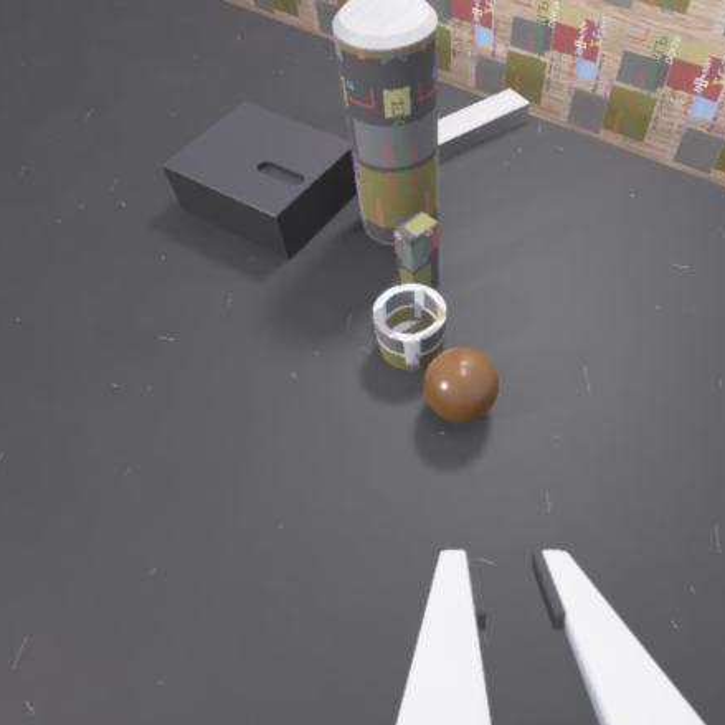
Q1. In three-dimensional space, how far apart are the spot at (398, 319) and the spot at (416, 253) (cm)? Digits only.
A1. 4.1

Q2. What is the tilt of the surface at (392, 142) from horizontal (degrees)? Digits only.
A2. 90

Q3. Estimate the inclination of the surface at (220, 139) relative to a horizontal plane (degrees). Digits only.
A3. 0

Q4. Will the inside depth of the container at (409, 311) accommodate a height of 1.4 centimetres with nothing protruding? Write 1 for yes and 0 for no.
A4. 1

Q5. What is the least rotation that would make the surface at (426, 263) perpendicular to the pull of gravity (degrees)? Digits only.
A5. 90

